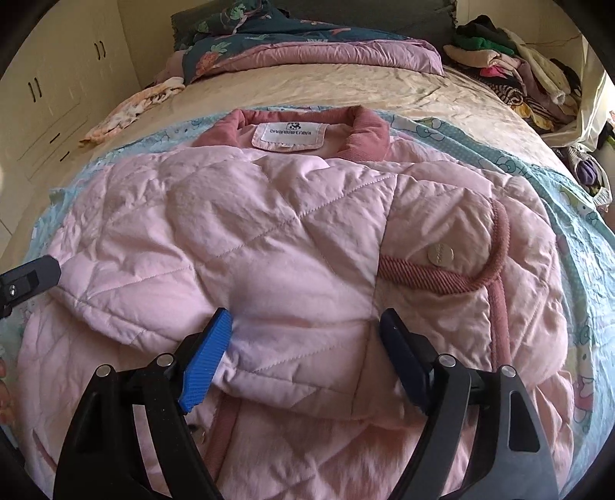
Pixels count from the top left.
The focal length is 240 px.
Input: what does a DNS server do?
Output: It translates domain names into IP addresses.
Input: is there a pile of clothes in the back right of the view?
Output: Yes, there's a heap of mixed clothes at the back right.
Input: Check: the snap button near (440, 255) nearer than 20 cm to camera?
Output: Yes
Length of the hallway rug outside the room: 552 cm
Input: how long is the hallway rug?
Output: The hallway rug is 552 cm long.
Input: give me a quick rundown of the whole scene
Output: A pink quilted jacket is laid out on a bed, over a light blue patterned cloth, with black gripper fingers reaching in from the bottom. Behind it are a folded dark floral and pink blanket and a pile of clothes on the right. Pale cabinets with dark handles stand on the left.
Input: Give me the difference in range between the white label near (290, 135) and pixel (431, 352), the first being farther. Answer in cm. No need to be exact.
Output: Roughly 19 cm
